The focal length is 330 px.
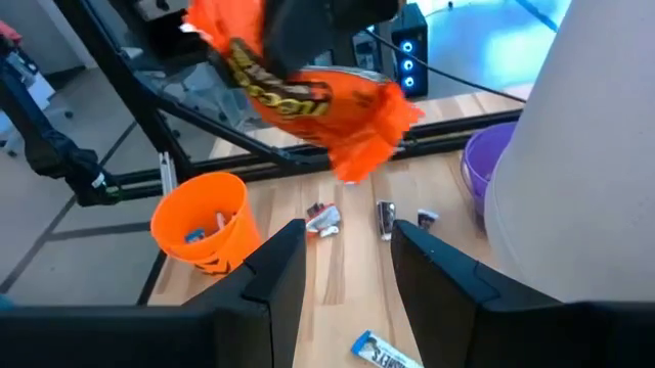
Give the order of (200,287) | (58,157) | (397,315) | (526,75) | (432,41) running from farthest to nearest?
(432,41)
(526,75)
(58,157)
(200,287)
(397,315)

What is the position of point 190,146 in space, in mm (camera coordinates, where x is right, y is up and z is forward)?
(-323, 85, 797)

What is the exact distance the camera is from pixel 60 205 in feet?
7.497

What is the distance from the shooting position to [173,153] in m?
0.641

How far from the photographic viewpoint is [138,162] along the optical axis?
96.33 inches

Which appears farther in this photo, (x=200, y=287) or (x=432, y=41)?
(x=432, y=41)

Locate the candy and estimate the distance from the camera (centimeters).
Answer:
[308, 93], 9.3 centimeters

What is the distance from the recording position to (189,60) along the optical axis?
18.0 cm

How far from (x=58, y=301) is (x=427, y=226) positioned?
77.42 inches

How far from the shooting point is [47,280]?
1.783 m

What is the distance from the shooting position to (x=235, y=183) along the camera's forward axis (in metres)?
0.529

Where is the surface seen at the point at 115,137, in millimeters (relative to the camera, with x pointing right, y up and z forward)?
(-1794, 380, 2819)

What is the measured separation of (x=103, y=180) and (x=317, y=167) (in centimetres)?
49.1

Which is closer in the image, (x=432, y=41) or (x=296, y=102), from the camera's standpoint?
(x=296, y=102)

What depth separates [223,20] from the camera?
8.7cm

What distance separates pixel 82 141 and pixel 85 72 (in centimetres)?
221.9

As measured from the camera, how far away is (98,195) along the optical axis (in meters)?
0.728

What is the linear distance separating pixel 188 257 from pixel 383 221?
11.45 inches
